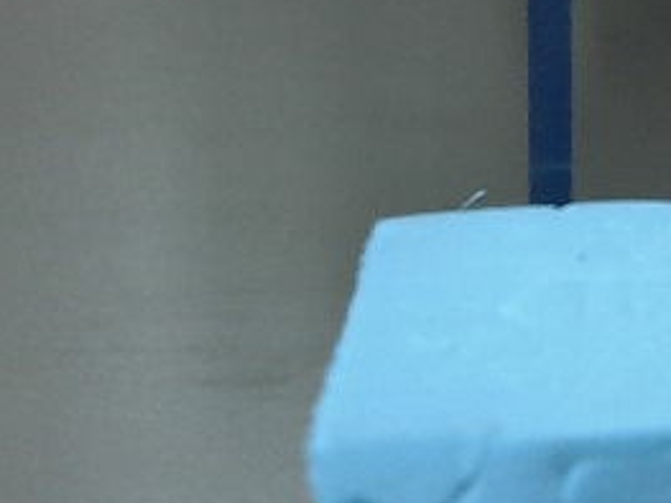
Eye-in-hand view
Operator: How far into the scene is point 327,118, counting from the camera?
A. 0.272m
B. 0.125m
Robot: A
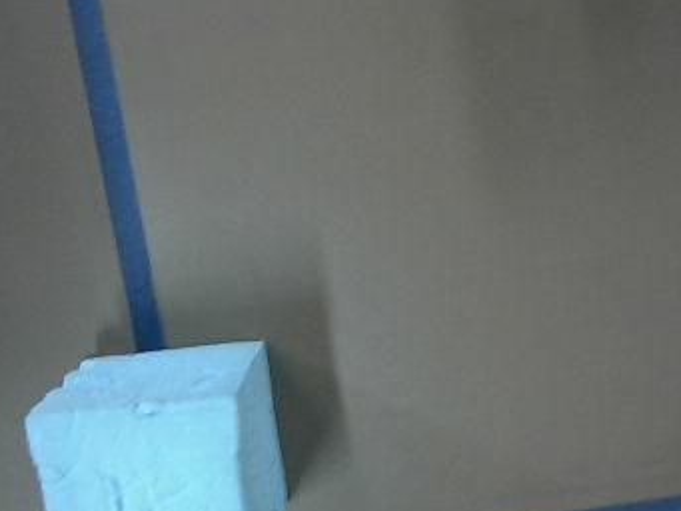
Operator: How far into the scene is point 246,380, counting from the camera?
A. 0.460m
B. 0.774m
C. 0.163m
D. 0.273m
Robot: D
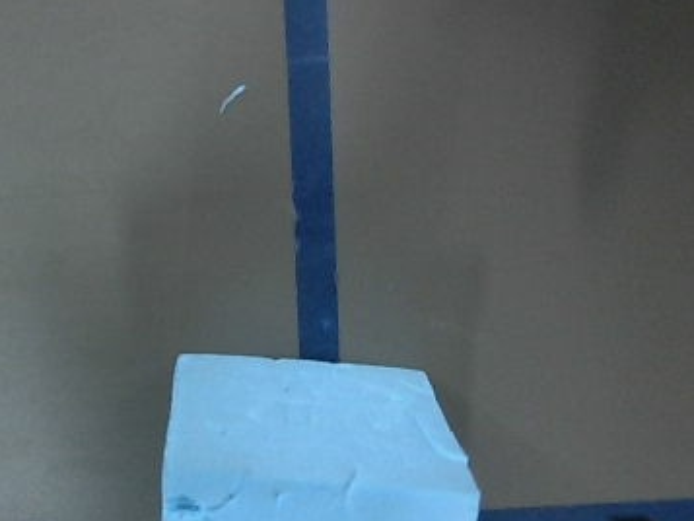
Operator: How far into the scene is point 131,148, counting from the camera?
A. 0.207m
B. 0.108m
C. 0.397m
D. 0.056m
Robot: A
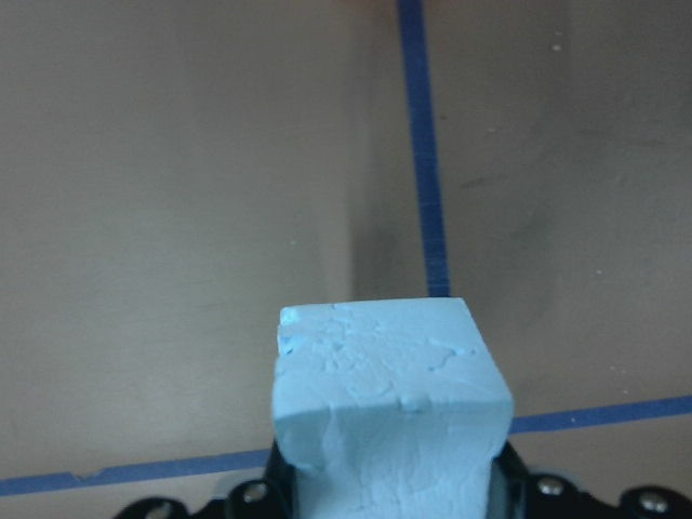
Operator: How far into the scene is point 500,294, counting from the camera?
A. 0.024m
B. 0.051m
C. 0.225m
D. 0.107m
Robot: C
